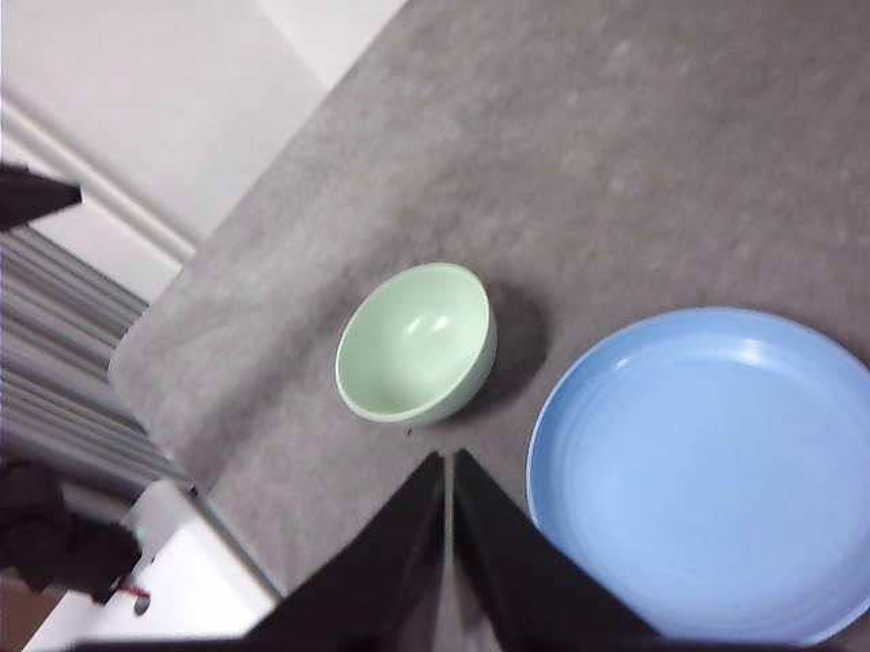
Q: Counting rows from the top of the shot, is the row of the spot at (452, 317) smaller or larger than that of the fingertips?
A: The row number is smaller for the spot at (452, 317).
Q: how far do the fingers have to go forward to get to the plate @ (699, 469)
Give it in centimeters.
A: Something like 20.3 cm.
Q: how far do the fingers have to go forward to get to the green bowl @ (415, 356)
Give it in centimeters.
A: Something like 36.7 cm.
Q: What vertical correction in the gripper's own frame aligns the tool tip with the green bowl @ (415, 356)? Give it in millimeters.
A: It's 140 mm down.
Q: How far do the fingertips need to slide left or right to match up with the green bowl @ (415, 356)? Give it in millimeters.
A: Roughly 26 mm left.
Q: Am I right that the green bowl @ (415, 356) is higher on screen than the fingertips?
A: Yes.
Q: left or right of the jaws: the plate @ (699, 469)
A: Right, that's it.
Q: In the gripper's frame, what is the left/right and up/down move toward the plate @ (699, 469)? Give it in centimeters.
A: Shift 14.9 cm right and 13.9 cm down.
